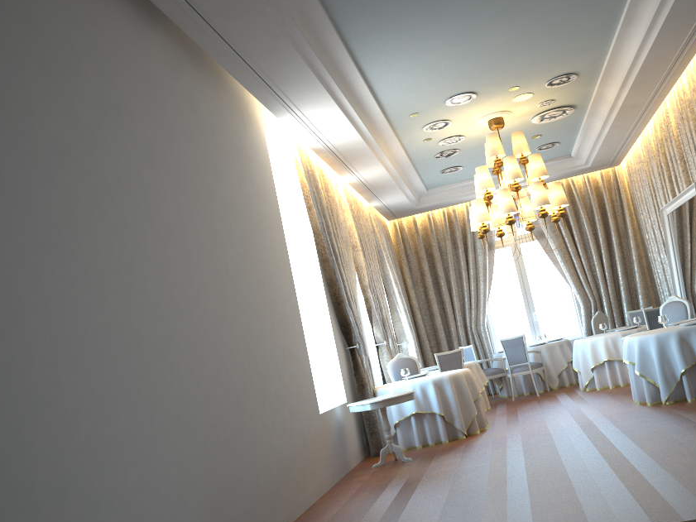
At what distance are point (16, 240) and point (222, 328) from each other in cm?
241

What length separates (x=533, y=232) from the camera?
1535cm

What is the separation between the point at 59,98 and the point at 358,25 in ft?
11.4

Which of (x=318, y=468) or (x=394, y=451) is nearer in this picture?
(x=318, y=468)

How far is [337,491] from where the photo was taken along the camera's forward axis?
7.42 metres

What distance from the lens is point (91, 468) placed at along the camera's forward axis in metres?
3.71

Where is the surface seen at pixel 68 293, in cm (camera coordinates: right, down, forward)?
(-145, 17, 387)

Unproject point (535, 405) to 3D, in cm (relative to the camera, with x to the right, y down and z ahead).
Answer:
(292, 225, 1130)

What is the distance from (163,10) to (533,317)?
11722 mm

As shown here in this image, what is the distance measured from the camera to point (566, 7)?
24.4ft

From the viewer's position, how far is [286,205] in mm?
9720

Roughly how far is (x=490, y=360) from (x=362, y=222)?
3650 mm

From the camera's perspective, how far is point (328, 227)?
9.82 m

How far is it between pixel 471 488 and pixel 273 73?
4182 millimetres

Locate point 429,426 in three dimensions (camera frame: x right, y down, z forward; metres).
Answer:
(1.05, 2.12, 9.35)

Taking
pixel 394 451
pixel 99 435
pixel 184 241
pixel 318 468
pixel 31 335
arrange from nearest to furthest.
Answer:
1. pixel 31 335
2. pixel 99 435
3. pixel 184 241
4. pixel 318 468
5. pixel 394 451

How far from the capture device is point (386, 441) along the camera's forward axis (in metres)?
8.61

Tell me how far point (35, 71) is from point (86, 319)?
1.38 m

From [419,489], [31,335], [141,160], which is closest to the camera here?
[31,335]

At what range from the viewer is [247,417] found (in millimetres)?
5890

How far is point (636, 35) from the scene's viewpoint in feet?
27.3

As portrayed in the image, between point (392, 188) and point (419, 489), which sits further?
point (392, 188)

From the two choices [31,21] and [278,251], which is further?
[278,251]
